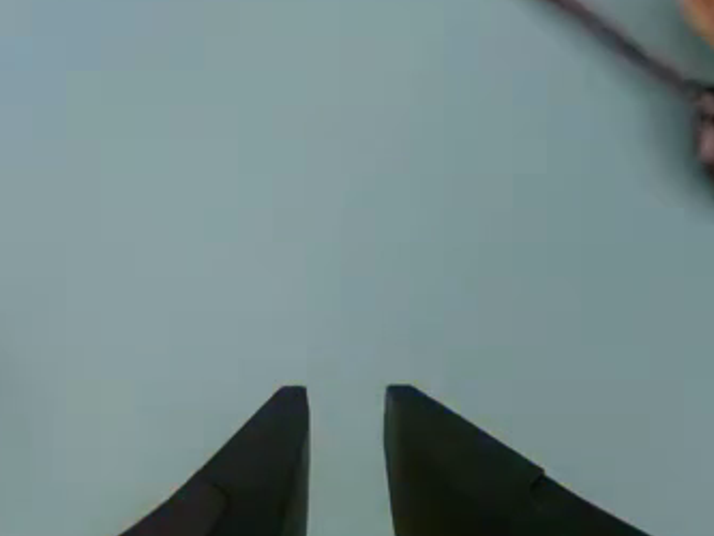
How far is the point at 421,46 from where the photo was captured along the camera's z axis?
0.27 metres

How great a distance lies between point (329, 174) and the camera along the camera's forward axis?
0.25 metres

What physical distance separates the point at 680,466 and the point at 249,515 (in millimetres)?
202

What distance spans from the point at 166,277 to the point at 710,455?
0.19m

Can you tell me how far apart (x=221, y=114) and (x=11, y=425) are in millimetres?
136

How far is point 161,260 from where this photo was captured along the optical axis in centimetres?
24.4

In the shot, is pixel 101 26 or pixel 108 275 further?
pixel 101 26

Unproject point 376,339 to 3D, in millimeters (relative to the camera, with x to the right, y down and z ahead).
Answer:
(6, 25, 238)

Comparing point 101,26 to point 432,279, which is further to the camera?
point 101,26

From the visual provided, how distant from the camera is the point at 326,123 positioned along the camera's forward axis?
0.26 m

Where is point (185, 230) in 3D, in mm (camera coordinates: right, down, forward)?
(-63, -14, 247)

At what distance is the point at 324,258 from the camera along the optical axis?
9.65 inches

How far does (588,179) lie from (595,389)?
73mm

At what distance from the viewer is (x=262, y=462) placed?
7.6 cm

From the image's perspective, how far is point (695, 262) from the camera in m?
0.25

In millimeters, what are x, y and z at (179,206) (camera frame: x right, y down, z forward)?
(-66, -22, 250)

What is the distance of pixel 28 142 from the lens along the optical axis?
25.6 cm

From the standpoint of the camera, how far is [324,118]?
26.0 centimetres

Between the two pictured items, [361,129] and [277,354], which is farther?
[361,129]

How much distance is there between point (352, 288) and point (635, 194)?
103 mm

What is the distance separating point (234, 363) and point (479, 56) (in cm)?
14.4
